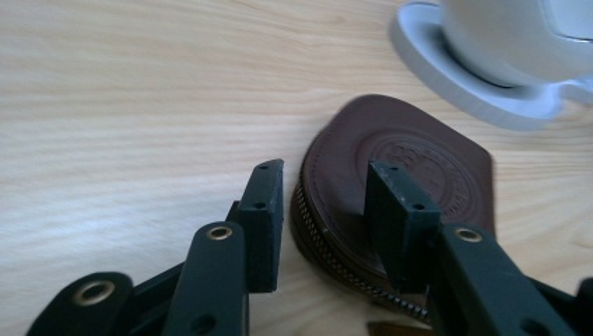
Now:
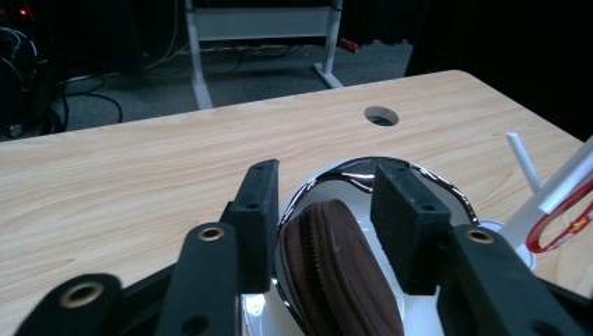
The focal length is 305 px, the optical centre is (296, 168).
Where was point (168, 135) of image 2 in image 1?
out of view
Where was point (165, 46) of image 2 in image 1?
out of view
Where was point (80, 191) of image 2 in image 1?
out of view
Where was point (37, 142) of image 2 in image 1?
out of view
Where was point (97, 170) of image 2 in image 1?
out of view
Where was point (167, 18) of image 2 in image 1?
out of view
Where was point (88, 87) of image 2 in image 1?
out of view
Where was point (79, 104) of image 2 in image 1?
out of view
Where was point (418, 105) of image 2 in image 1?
out of view
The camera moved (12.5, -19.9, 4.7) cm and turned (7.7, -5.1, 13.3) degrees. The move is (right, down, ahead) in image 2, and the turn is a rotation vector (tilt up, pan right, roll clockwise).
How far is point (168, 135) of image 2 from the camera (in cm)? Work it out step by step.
In image 1: out of view, so can't triangulate
Depth by eye ≈ 36.1 cm
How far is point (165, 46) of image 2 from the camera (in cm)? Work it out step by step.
In image 1: out of view, so can't triangulate
Depth by eye ≈ 173.8 cm
